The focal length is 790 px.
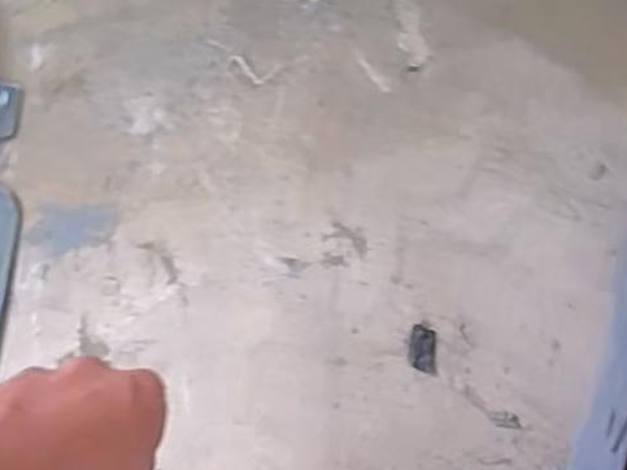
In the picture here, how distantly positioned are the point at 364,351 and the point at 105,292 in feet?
0.521

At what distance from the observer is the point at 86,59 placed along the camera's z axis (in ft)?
1.693

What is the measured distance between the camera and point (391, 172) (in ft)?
1.548

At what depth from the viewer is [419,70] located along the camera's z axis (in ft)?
1.559

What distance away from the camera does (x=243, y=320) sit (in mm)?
473

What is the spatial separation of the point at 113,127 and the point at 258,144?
3.57 inches

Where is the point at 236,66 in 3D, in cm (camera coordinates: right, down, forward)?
(-4.5, -10.2, 49.4)

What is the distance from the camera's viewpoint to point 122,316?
1.601ft

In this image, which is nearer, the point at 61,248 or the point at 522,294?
the point at 522,294

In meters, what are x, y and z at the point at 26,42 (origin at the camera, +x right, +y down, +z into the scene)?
(-0.177, -0.120, 0.522)

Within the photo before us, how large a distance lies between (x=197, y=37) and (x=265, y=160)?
8.9cm

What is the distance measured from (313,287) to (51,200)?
0.559ft

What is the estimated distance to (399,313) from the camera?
1.503 feet

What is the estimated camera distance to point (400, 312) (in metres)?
0.458

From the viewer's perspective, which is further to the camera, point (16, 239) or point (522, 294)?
point (16, 239)

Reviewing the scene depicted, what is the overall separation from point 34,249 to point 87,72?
0.376ft

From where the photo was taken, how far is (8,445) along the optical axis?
0.242 metres

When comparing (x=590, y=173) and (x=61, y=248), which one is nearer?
(x=590, y=173)

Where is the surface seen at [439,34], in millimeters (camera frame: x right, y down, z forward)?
(77, -122, 477)

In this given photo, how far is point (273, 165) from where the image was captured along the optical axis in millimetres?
485

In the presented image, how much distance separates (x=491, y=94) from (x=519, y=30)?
0.143 ft
